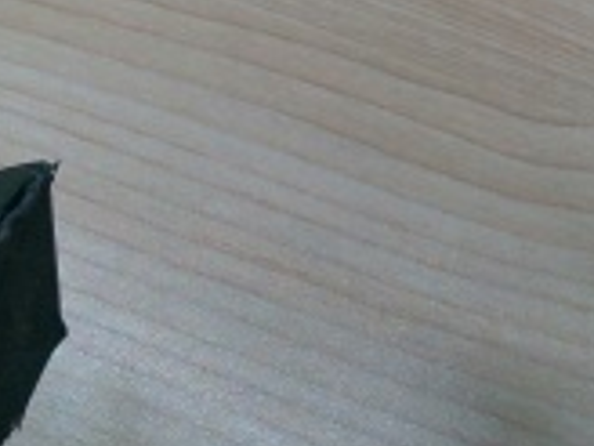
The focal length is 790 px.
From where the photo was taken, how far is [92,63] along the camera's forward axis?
0.512 feet

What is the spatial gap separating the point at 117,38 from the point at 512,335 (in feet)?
0.314

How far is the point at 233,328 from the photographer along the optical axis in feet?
0.432

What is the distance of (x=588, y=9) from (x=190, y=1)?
86 millimetres

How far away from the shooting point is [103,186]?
14.3 centimetres

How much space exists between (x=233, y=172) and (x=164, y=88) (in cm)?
2.4

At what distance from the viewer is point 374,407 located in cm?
12.7

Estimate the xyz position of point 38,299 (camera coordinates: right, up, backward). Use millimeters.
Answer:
(-30, -9, -92)

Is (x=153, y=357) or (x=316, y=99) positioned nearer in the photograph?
(x=153, y=357)

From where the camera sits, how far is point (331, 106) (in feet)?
0.504

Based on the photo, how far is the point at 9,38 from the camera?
0.158 m

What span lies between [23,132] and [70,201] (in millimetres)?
18

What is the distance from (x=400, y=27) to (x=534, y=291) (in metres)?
0.062

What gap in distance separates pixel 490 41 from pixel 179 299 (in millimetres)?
84

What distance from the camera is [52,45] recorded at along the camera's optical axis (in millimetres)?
158

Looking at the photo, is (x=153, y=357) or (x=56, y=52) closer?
(x=153, y=357)

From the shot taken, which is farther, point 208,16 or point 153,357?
point 208,16

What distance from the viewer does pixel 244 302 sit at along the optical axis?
0.439ft

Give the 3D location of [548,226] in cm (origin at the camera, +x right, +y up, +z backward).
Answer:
(4.5, 0.0, -14.3)

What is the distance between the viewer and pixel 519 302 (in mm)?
136

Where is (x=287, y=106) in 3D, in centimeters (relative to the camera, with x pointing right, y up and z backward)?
(-0.2, 2.3, -15.3)
